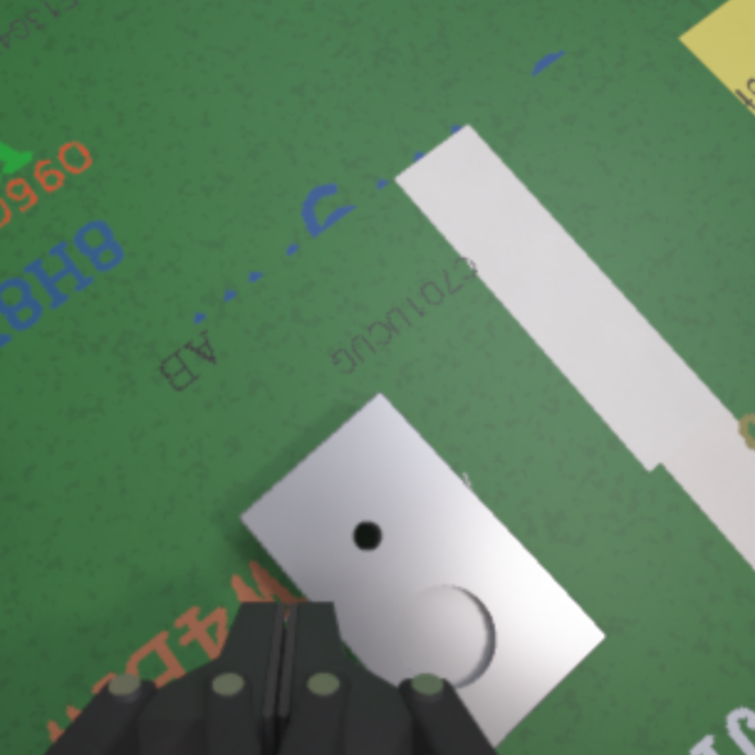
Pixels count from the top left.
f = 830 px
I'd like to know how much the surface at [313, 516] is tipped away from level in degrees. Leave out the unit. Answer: 0
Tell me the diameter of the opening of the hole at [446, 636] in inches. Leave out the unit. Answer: 1
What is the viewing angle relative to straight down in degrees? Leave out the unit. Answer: 12
